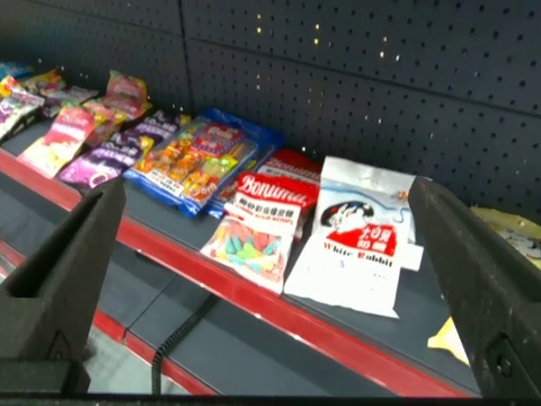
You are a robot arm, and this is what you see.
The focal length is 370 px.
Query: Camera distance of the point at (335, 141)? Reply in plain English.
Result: Depth: 66.7 cm.
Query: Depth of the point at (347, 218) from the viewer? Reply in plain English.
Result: About 52.3 cm.
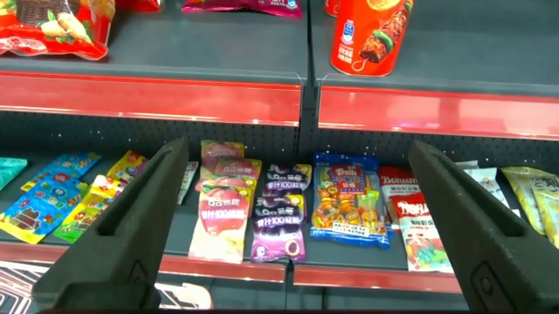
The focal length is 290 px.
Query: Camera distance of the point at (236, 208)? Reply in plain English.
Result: Depth: 61.4 cm.
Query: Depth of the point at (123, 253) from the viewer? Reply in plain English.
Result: About 7.2 cm.
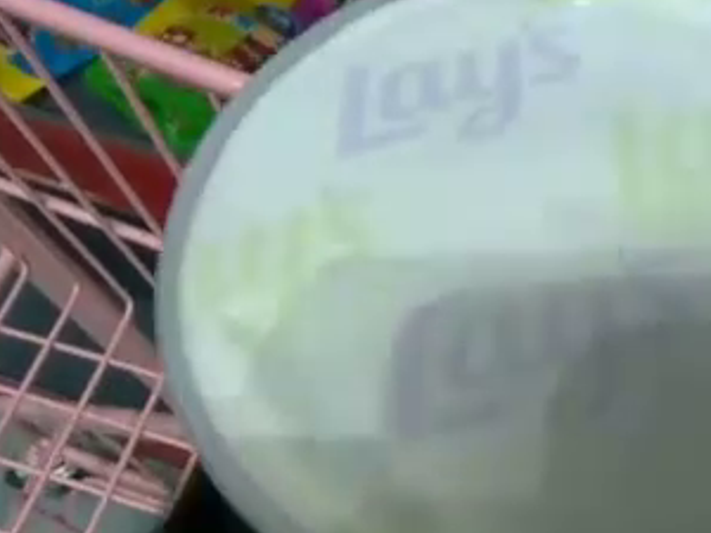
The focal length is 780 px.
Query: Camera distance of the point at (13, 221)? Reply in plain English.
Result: Depth: 35.7 cm.
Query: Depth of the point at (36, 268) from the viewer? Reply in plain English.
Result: About 38.5 cm.
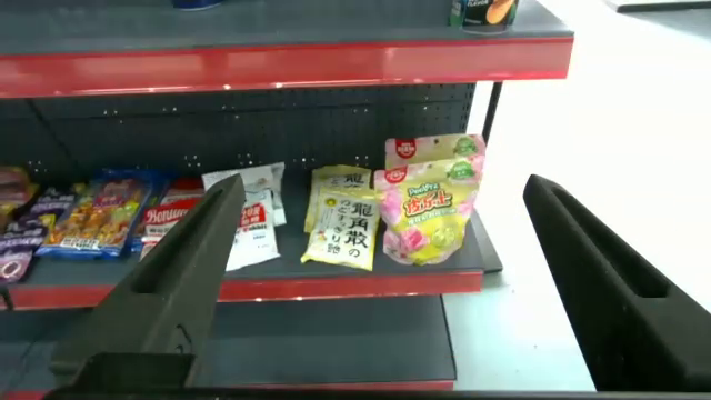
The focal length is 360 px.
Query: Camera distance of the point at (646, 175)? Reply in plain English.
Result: Depth: 175.2 cm.
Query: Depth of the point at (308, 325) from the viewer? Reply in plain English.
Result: About 103.5 cm.
